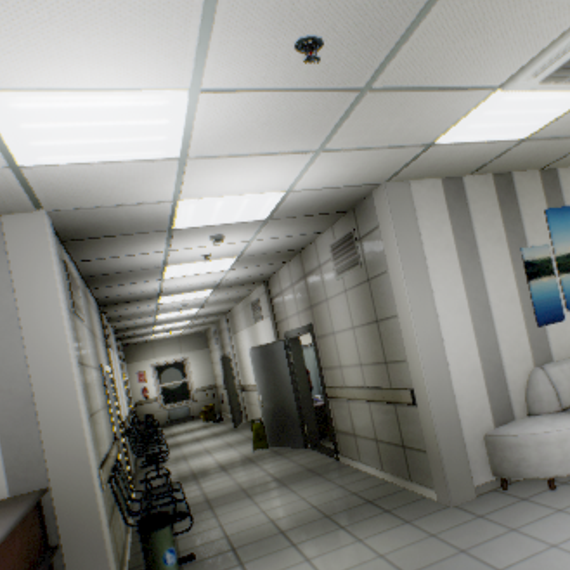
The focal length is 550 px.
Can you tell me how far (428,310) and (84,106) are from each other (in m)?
3.54

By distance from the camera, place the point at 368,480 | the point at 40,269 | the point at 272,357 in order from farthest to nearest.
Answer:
1. the point at 272,357
2. the point at 368,480
3. the point at 40,269

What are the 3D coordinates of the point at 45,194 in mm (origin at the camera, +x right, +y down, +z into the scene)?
(-1659, -637, 4452)

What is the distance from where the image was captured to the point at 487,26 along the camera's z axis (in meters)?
2.85

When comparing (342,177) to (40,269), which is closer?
(40,269)

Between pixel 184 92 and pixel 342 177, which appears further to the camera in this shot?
pixel 342 177

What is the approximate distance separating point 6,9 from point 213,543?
17.3ft

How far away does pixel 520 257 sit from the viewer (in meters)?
5.82

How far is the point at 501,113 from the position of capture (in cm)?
411

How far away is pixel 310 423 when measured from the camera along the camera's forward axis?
10.2 m

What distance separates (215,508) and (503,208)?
530cm

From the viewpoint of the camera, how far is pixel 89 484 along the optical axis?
455 cm

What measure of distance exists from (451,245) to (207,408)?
15.5 metres

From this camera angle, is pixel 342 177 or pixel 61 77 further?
pixel 342 177

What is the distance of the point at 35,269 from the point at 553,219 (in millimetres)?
5154

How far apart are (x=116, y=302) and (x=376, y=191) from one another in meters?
6.22

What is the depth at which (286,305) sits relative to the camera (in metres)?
10.1

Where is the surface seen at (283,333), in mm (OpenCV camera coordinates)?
(50, 939, 10724)

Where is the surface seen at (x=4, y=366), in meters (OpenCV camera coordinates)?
(-2.02, 0.62, 4.61)

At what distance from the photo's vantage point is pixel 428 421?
5.34m

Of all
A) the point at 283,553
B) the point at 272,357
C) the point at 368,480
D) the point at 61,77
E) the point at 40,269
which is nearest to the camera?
the point at 61,77

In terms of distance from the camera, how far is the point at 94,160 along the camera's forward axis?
12.9ft

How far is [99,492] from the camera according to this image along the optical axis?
15.2 ft
